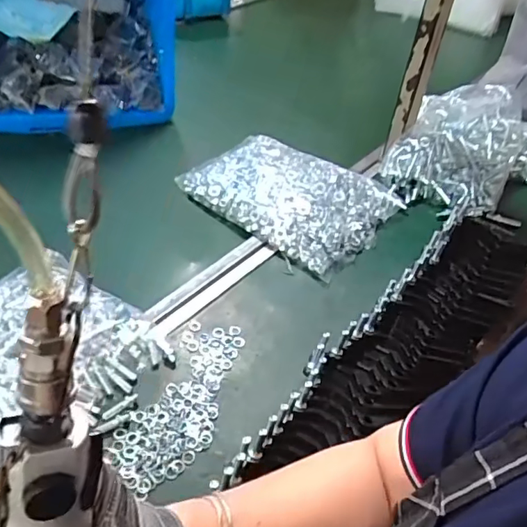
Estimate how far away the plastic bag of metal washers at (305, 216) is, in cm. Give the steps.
Edges: (176, 179), (405, 208)
Real size ≈ 33.2 cm
Size in the image = sqrt((405 - 176)^2 + (208 - 179)^2) = 231 px
Focal length ≈ 530 px
Distance = focal length * real size / size in the image = 530 * 33.2 / 231 = 76.2 cm
